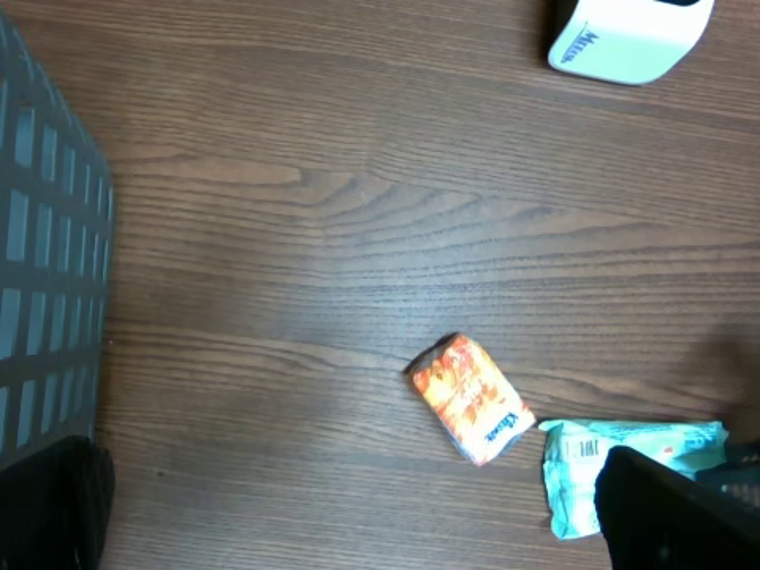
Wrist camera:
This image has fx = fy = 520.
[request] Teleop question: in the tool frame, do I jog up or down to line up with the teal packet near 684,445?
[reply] Down.
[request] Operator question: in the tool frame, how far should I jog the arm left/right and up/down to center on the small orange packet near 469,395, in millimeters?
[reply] 79 millimeters to the right, 140 millimeters down.
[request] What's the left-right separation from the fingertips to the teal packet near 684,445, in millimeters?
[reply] 229 millimeters to the right.
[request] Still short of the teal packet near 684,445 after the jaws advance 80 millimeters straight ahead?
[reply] Yes.
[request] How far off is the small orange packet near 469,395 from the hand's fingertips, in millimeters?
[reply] Roughly 258 millimeters.
